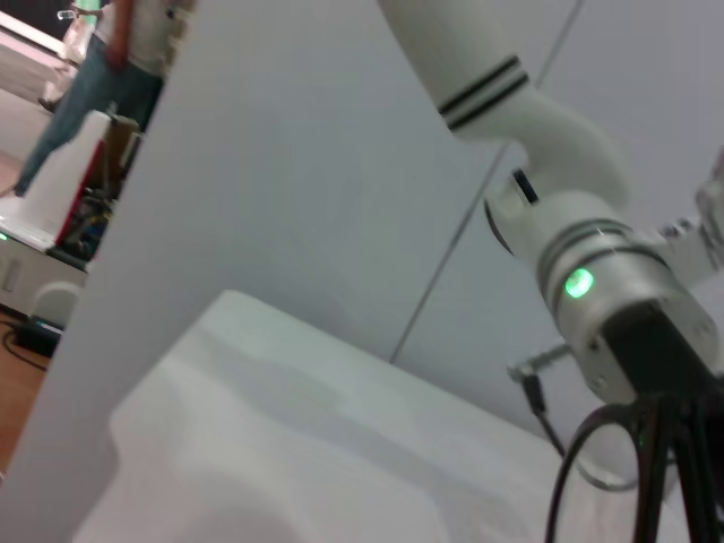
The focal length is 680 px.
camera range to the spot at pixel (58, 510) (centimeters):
84.4
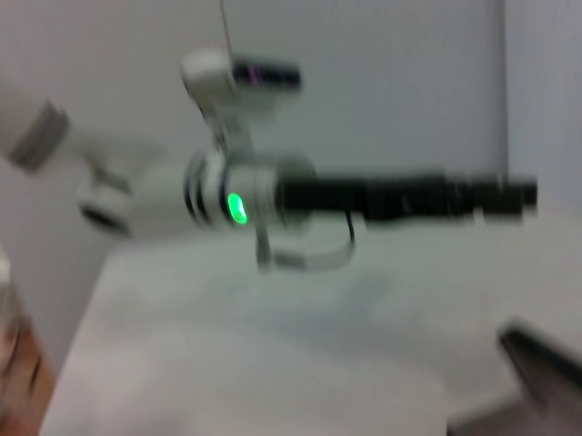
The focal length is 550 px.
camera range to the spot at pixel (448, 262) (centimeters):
55.6
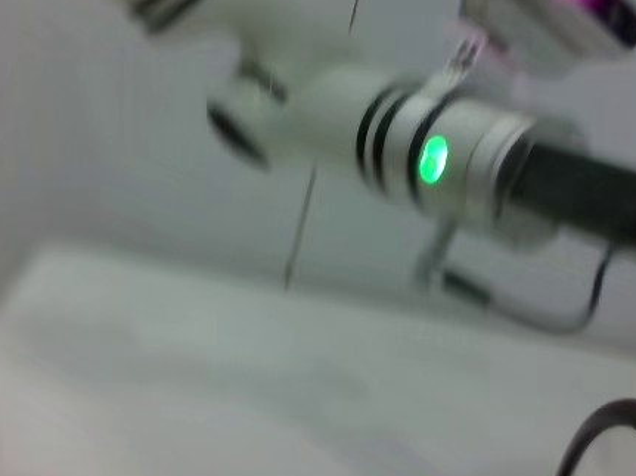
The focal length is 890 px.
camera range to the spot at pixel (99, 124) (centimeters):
73.4
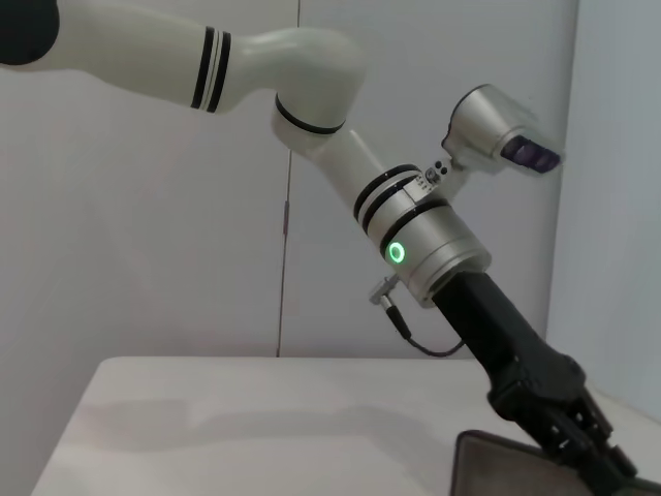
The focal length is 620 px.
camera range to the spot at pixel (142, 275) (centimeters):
74.5
